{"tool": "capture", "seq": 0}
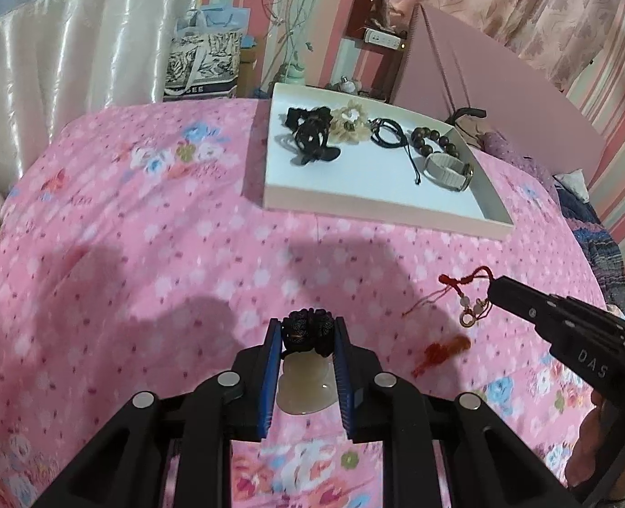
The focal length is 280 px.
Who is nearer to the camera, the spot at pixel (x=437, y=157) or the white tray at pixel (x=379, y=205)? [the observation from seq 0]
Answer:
The white tray at pixel (x=379, y=205)
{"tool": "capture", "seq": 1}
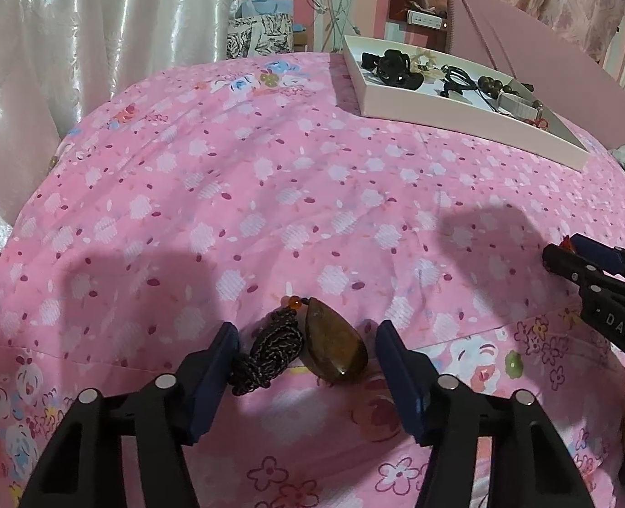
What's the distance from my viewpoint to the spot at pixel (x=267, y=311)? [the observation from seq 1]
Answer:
0.124 m
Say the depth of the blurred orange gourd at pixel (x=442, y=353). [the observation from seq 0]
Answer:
0.219 m
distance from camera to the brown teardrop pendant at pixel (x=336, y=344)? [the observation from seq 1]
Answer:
0.108 m
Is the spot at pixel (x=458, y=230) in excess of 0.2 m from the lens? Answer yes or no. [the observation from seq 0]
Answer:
Yes
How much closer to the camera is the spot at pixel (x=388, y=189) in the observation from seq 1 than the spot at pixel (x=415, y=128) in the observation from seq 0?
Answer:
0.239 m
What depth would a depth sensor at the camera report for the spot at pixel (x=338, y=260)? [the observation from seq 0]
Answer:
0.252 m
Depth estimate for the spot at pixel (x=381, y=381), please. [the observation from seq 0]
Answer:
0.073 m
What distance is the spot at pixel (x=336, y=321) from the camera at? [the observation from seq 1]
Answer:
0.115 m
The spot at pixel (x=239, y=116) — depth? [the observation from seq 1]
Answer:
0.215 m
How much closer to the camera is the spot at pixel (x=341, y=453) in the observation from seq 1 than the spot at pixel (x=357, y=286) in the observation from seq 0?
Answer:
0.151 m
